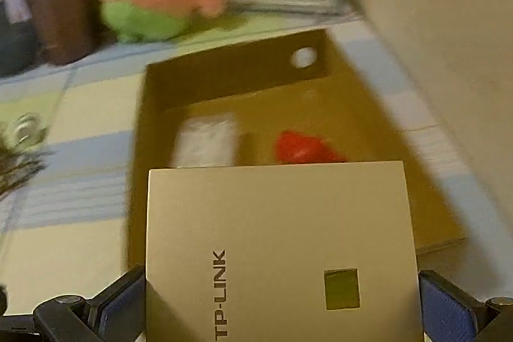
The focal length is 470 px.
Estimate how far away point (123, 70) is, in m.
0.656
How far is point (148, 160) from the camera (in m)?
0.412
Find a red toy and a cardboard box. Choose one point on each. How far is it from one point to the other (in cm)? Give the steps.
Red toy: pixel (294, 150), depth: about 40.1 cm
Cardboard box: pixel (284, 274), depth: about 12.8 cm
Difference in the image plane: about 4.3 cm
Depth difference = 40.1 - 12.8 = 27.3 cm
Total distance = sqrt(difference in the image plane^2 + depth difference^2) = sqrt(4.3^2 + 27.3^2) = 27.6 cm
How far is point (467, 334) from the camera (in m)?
0.094
